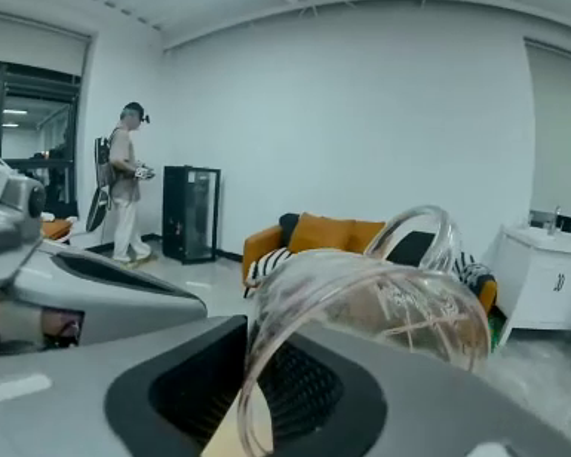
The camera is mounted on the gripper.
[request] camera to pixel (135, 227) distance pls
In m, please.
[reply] 1.980 meters
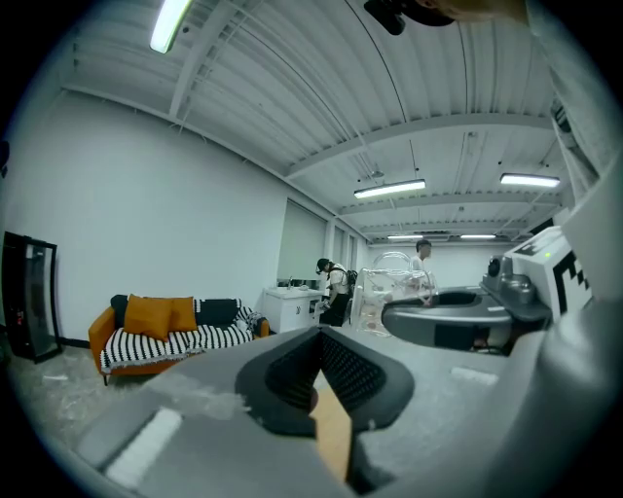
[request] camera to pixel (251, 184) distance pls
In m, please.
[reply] 2.015 meters
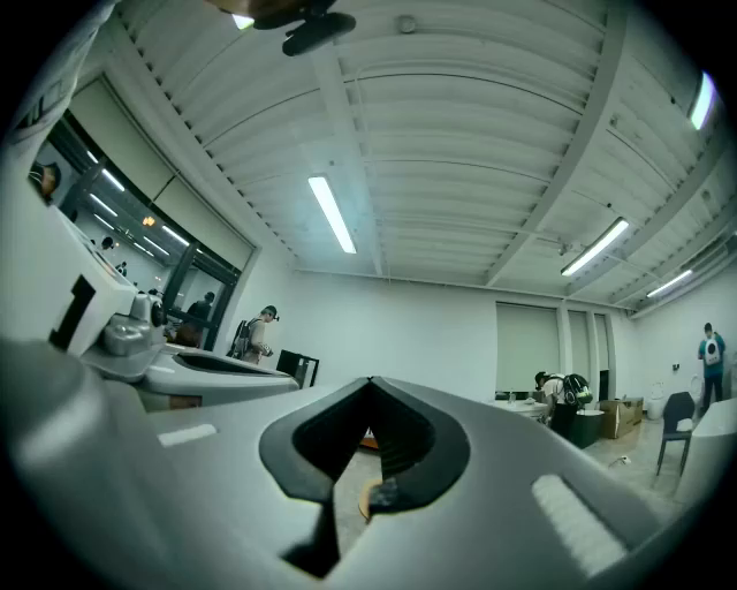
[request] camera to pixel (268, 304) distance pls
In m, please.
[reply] 2.959 meters
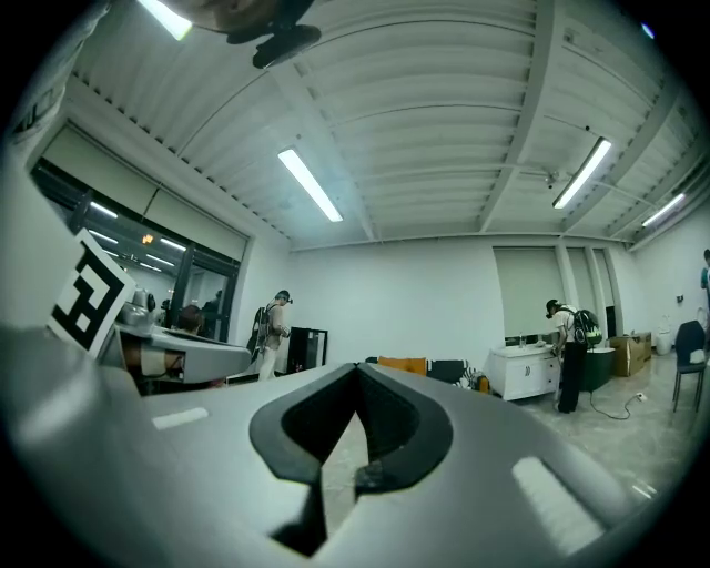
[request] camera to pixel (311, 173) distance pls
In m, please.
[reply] 1.391 meters
